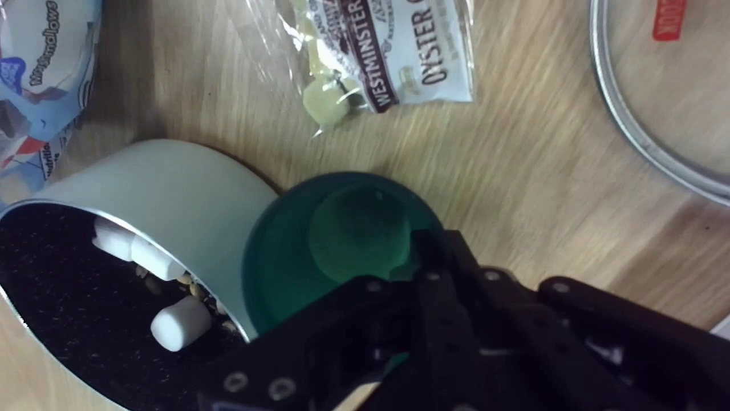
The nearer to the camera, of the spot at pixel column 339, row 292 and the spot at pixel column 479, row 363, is the spot at pixel column 479, row 363.
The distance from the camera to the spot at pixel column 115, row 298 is 11.3 inches.
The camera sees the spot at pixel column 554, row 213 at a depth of 8.0 inches.
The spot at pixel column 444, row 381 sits 3.0 inches from the camera.
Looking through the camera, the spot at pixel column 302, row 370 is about 3.5 inches away.
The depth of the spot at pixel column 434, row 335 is 3.6 inches.
